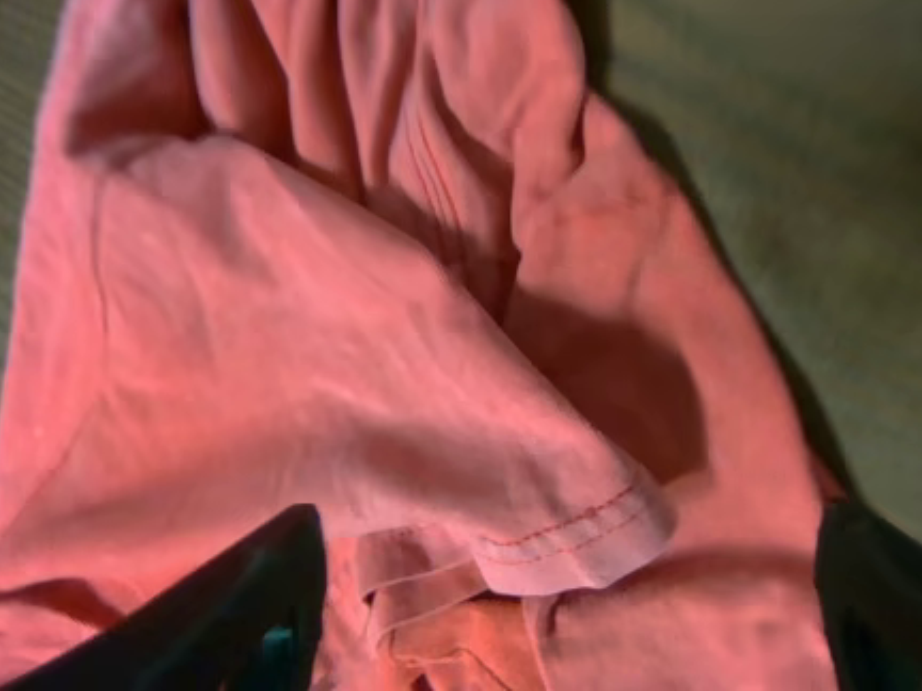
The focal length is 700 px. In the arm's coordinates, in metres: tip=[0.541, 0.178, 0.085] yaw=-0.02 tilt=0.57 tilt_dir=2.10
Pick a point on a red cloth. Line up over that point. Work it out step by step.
Red cloth: pixel (385, 310)
Going straight down, the gripper lands at: (672, 457)
Error right in the image ≈ -0.072 m
Error up in the image ≈ 0.037 m
Image right, in the arm's axes = (cos(yaw), sin(yaw)) = (cos(-0.02), sin(-0.02)) = (1.000, -0.020)
Image up, in the arm's axes = (-sin(yaw), cos(yaw)) = (0.020, 1.000)
Move = error right × image right + error up × image up = -0.072 × (1.000, -0.020) + 0.037 × (0.020, 1.000) = (-0.071, 0.038) m
Target = tip + move = (0.541, 0.178) + (-0.071, 0.038) = (0.470, 0.216) m
Distance to move = √((-0.071)² + 0.038²) = 0.081 m
Lined up already (within 0.02 m)? 0.081 ≥ 0.02, so no
